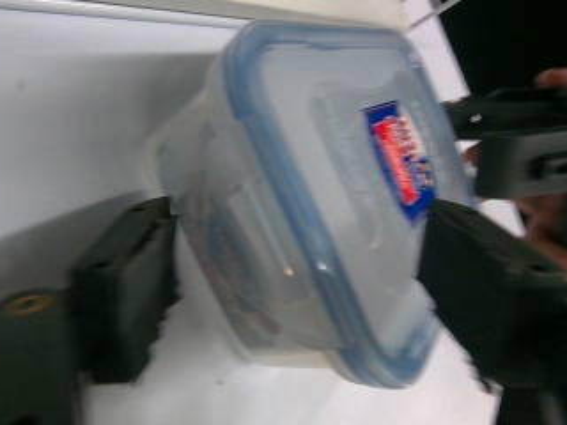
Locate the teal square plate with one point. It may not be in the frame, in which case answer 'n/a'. n/a
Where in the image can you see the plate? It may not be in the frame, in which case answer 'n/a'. n/a
Can you tell how far the surface at (348, 289) is from the camera, in inches? 3.3 inches.
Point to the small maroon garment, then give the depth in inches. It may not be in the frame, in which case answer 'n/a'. n/a
please estimate depth for the box @ (312, 204)
Answer in inches. It may not be in the frame, in which case answer 'n/a'. 3.3 inches.
The surface at (186, 339) is how far from the surface at (41, 80), in inches? 3.2 inches.
